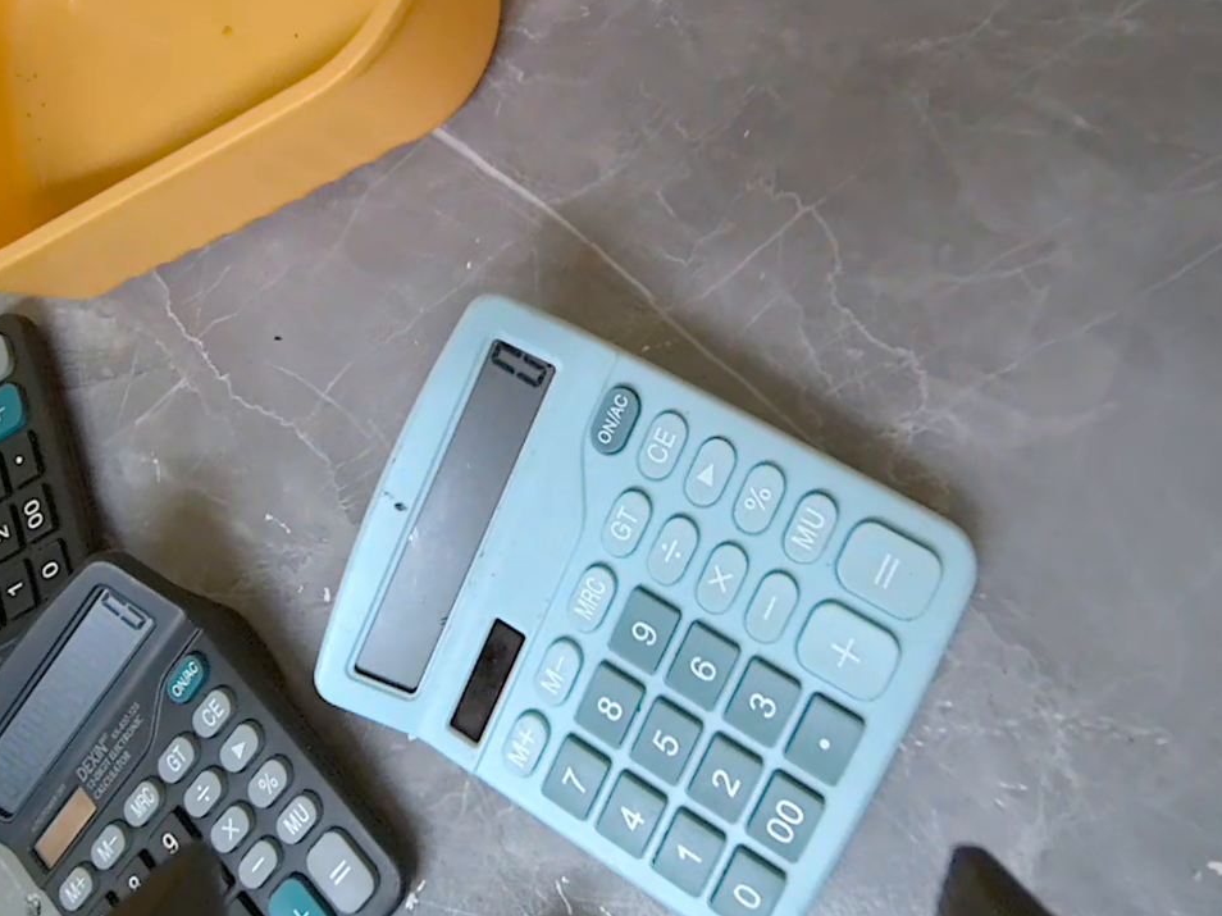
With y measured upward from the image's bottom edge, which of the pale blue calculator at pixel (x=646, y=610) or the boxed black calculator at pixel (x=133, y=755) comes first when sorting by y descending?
The pale blue calculator
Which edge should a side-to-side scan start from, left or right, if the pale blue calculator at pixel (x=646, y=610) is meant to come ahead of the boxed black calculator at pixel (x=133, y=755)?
Right
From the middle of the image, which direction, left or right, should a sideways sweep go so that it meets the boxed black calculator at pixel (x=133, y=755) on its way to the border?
Left
